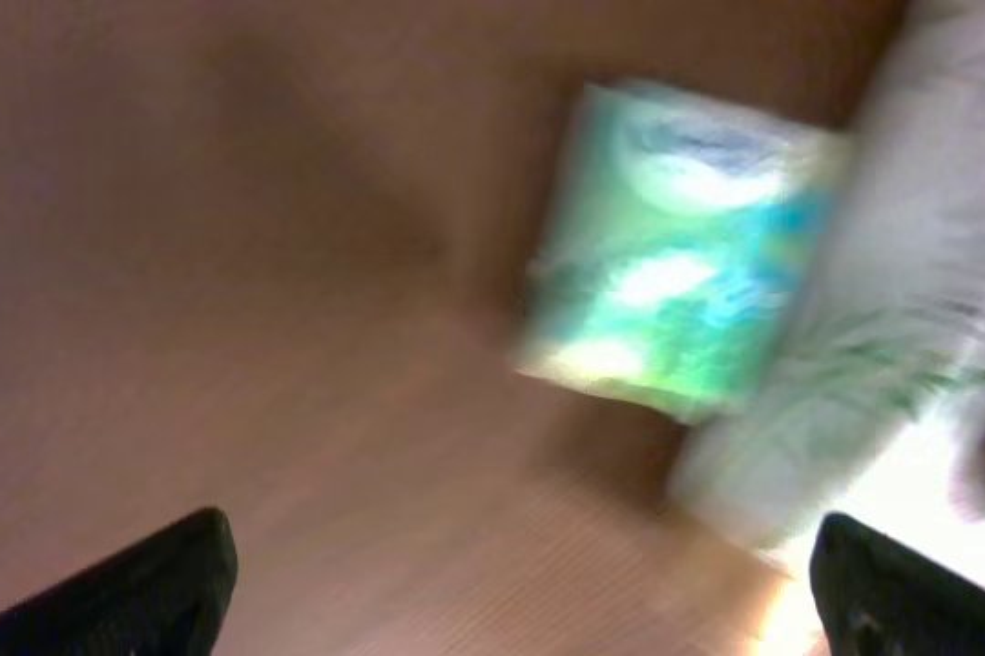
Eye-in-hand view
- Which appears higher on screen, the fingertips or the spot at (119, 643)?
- The fingertips are higher in the 2D image.
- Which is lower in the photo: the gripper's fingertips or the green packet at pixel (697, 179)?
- The gripper's fingertips are lower in the photo.
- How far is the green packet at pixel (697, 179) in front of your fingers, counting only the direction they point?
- 7.3 cm in the pointing direction.
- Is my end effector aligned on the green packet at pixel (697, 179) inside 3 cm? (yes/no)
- No
